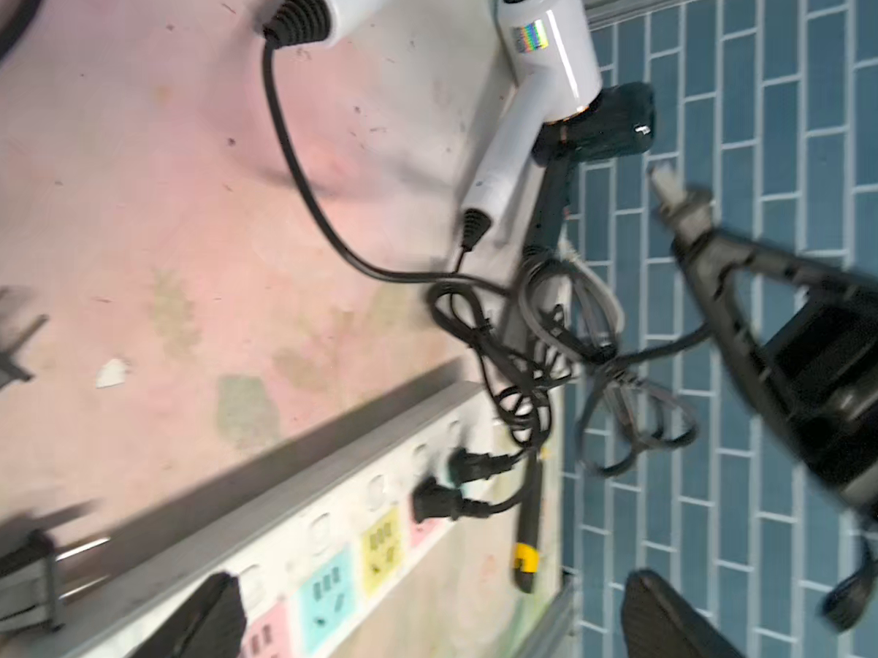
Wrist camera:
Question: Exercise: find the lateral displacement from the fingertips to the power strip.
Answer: 5.3 centimetres left

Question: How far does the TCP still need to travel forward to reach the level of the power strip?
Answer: About 9.7 centimetres

